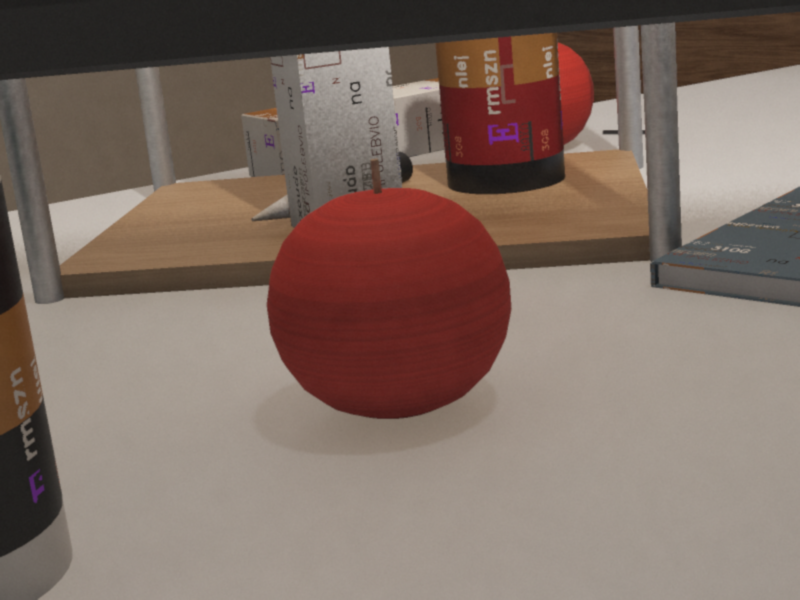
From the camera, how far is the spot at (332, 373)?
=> Depth: 36.2 cm.
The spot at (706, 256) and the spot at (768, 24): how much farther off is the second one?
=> By about 351.2 cm.
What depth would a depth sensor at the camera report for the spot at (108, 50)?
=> Estimated at 17.9 cm.
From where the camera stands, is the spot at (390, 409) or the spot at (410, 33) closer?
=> The spot at (410, 33) is closest.
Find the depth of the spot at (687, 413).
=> Roughly 37.1 cm from the viewpoint.
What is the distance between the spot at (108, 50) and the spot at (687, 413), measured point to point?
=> Around 24.0 cm.
